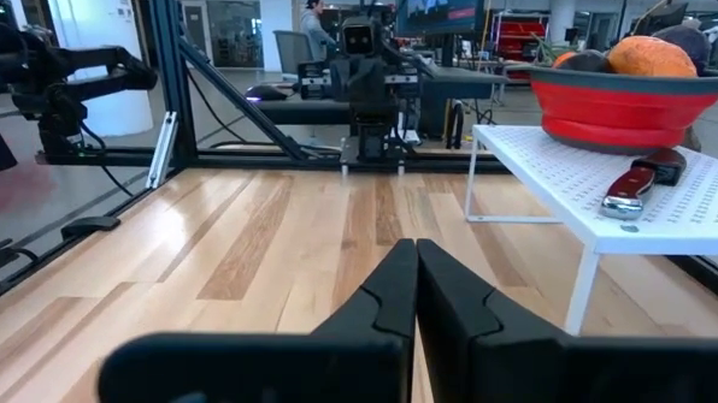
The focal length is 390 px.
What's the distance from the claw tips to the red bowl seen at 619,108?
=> 35.8 centimeters
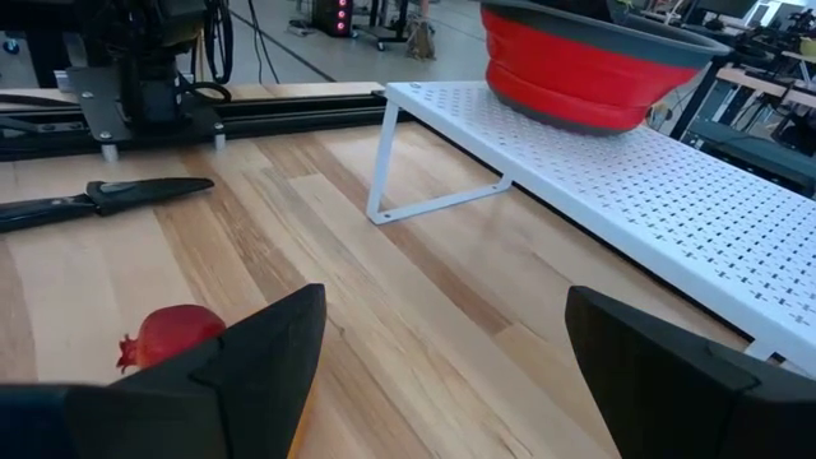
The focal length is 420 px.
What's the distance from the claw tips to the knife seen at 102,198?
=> 35.3 centimeters
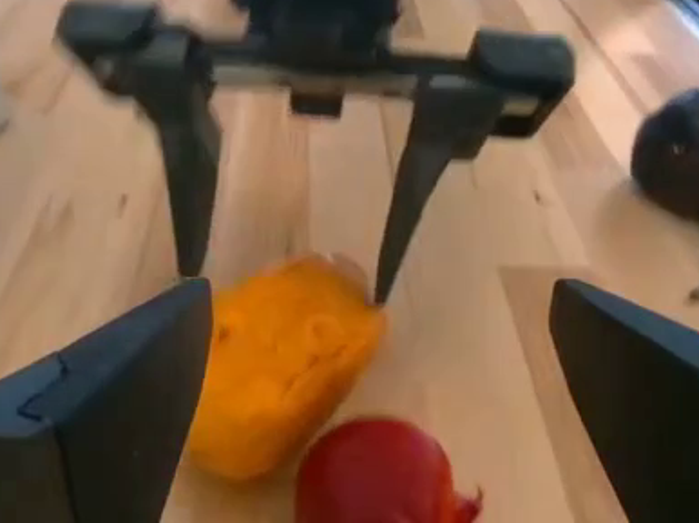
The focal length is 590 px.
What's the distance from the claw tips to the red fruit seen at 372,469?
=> 7.9 centimeters
